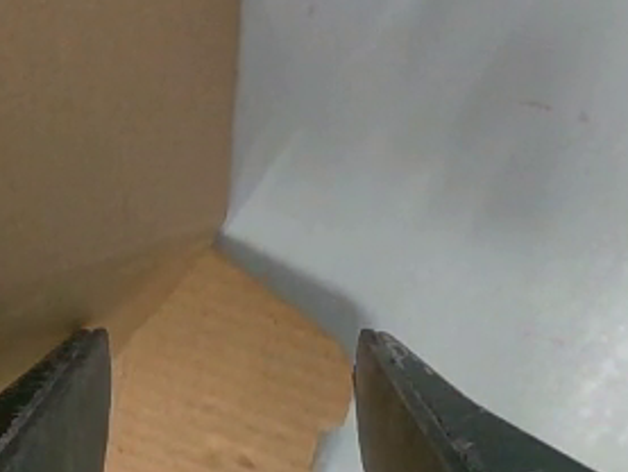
Seen from the camera, of pixel (82, 39) and pixel (465, 80) the further one is pixel (465, 80).
Of pixel (62, 135) and pixel (427, 110), the one nearer the lens is pixel (62, 135).
The camera is separated from pixel (116, 309) by 15.6 centimeters.
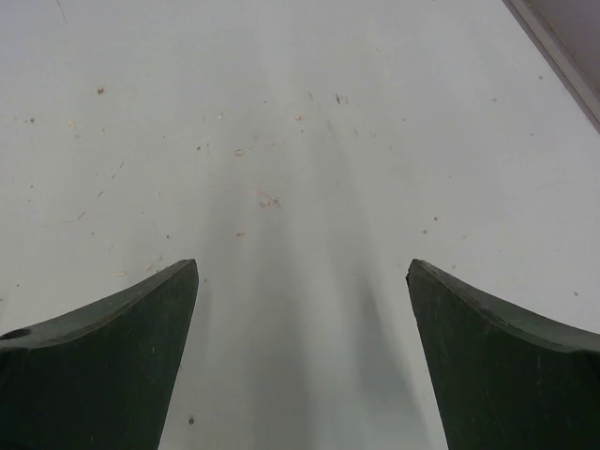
Seen from the camera, of pixel (25, 40) and pixel (233, 95) the further one is pixel (25, 40).
The camera is separated from pixel (175, 158) by 27.7 centimeters.
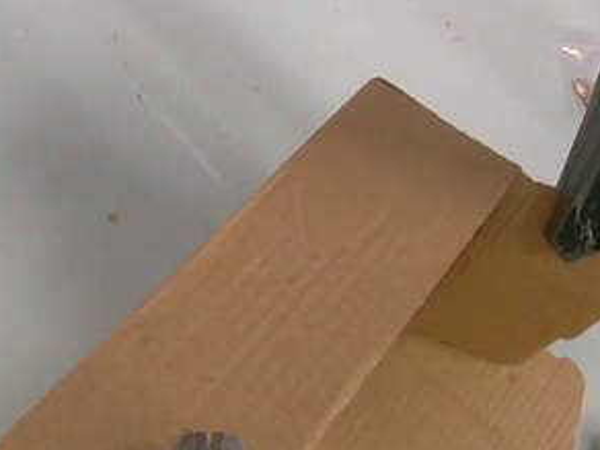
Seen from the camera, of pixel (488, 315) and pixel (451, 233) the further one is pixel (488, 315).
The camera is separated from pixel (44, 292) by 26.1 centimeters.
